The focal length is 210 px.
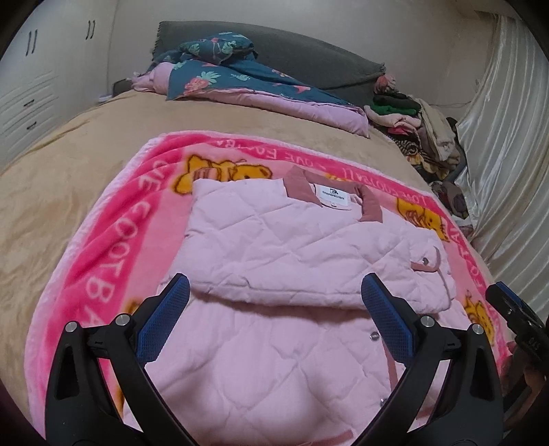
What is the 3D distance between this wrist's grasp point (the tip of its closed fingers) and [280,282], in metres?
0.09

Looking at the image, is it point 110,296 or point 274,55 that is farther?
point 274,55

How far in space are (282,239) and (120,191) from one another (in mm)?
315

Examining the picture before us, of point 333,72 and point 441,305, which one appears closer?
point 441,305

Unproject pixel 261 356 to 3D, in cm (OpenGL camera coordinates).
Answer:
(-1.3, -14.2, -18.3)

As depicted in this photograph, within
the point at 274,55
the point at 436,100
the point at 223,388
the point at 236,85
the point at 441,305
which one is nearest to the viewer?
the point at 223,388

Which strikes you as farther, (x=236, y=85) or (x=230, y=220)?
(x=236, y=85)

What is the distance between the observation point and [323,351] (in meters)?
0.20

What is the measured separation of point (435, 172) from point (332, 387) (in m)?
1.97

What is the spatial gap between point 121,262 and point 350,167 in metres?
0.66

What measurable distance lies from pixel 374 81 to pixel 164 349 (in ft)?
7.29

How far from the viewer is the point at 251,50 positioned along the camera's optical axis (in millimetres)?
1039

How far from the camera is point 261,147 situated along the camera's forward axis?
577 mm

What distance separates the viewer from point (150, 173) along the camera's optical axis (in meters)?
0.37

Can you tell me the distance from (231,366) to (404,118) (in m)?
1.82

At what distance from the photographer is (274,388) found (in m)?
0.16

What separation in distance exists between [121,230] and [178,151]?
258 millimetres

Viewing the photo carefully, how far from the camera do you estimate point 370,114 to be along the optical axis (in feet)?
5.22

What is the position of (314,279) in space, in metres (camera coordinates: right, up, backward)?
(0.044, -0.067, -0.220)

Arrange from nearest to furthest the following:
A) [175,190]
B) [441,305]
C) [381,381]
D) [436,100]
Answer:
[381,381] < [441,305] < [175,190] < [436,100]

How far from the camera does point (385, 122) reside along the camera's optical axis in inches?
55.53

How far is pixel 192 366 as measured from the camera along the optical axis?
15.5 cm

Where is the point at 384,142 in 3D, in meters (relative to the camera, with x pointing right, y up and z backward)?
(0.731, 0.500, -1.191)

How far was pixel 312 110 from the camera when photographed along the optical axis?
1.05 m

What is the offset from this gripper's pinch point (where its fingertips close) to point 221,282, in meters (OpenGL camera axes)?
(-0.054, -0.032, -0.078)

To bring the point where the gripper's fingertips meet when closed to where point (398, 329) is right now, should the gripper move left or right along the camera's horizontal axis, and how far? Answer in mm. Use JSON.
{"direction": "right", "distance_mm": 50}

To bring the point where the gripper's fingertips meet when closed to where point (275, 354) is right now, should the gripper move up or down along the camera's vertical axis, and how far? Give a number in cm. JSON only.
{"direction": "down", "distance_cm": 10.8}
